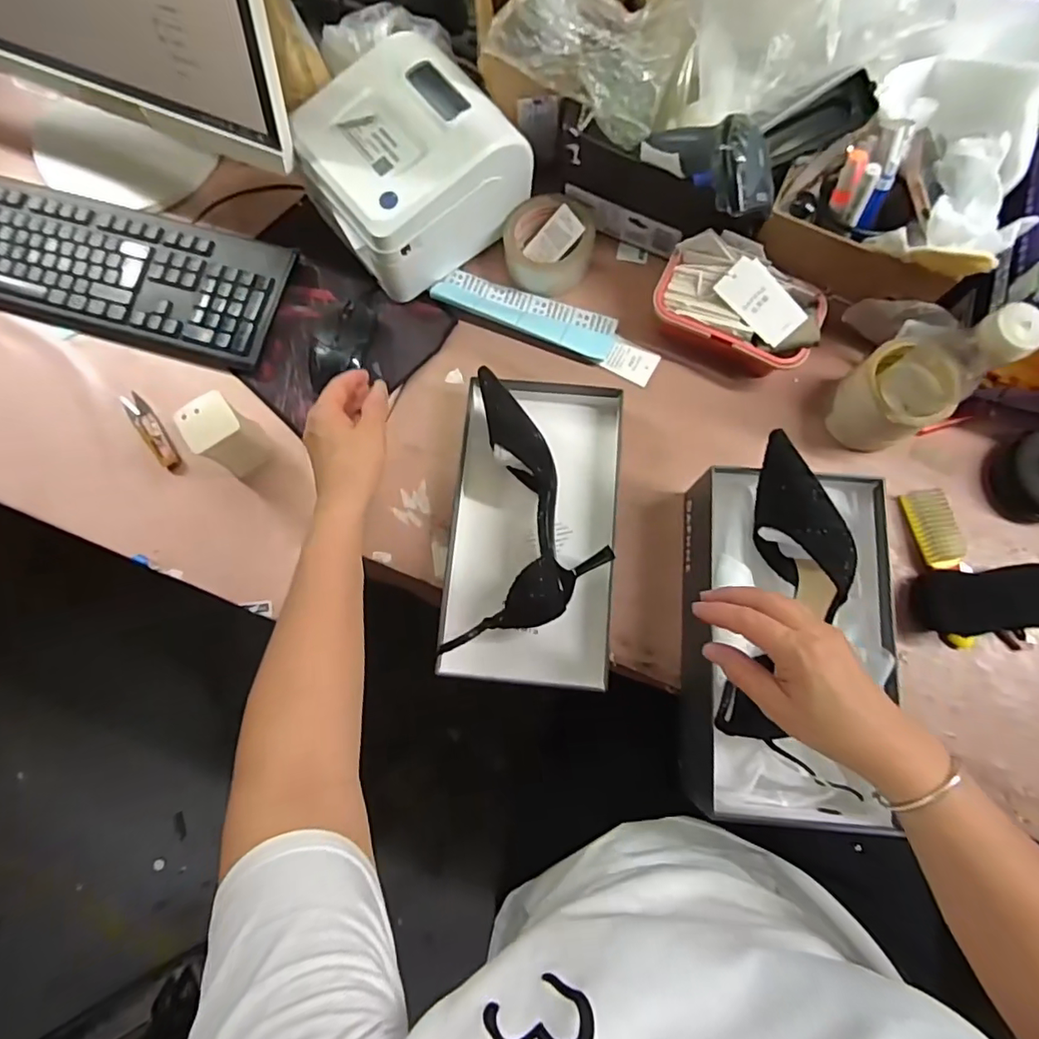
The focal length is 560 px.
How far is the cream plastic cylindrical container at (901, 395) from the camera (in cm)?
55.4
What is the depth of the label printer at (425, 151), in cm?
59.0
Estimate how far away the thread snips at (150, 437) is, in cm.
60.8
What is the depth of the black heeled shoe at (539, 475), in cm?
54.4
